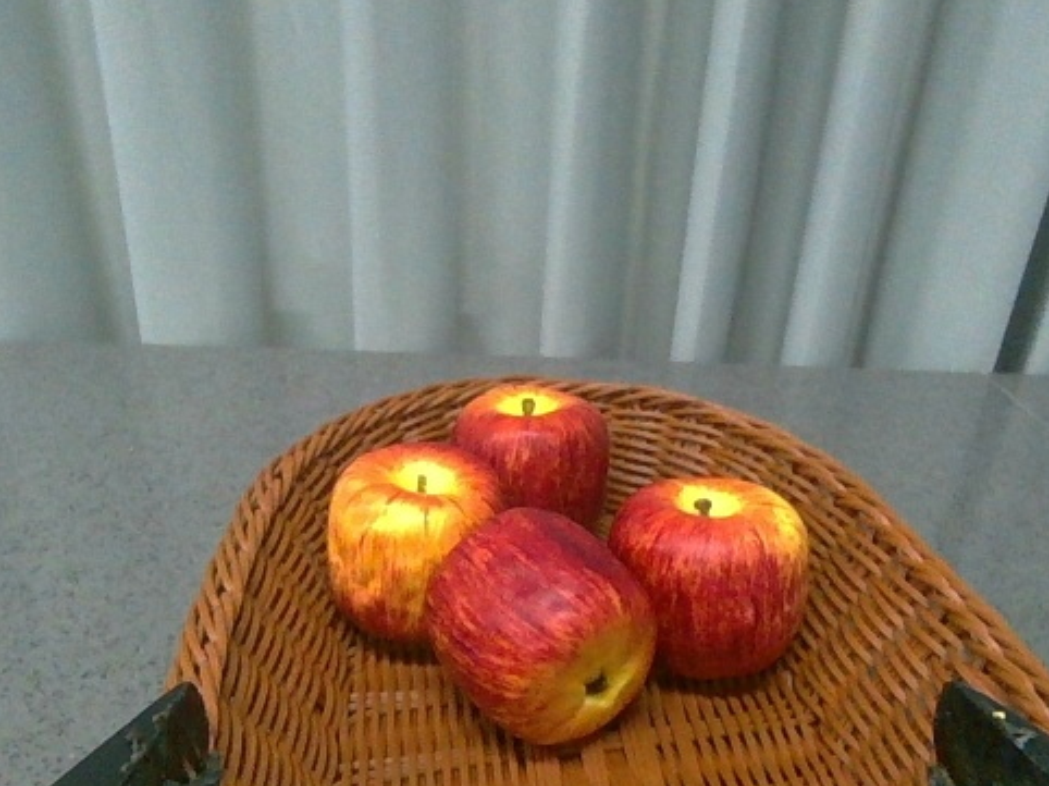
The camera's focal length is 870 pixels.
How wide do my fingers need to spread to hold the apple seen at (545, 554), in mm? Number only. 73
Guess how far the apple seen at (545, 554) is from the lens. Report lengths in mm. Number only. 269
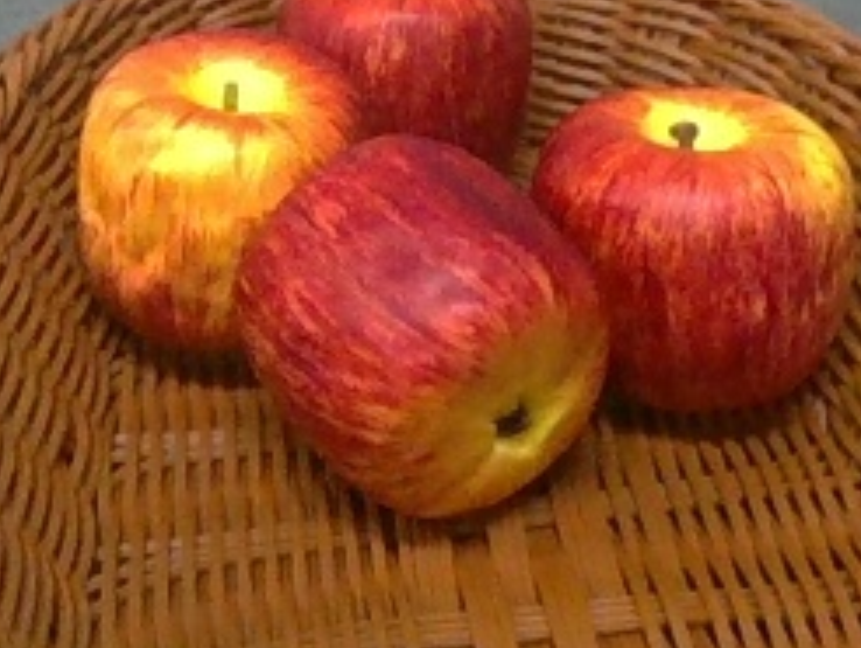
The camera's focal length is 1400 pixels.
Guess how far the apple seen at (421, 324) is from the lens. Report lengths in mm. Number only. 253
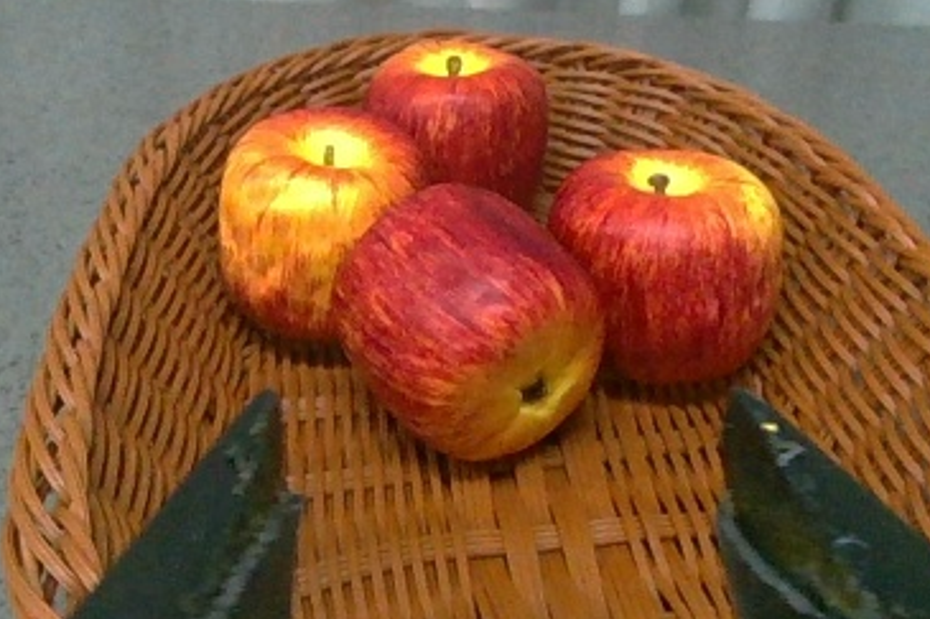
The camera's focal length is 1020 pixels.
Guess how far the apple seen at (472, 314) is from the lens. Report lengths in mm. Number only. 255
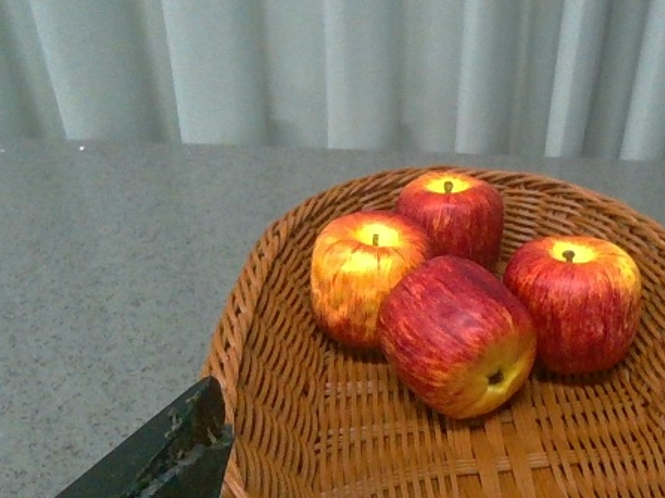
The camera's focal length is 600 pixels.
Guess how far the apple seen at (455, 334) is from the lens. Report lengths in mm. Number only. 254
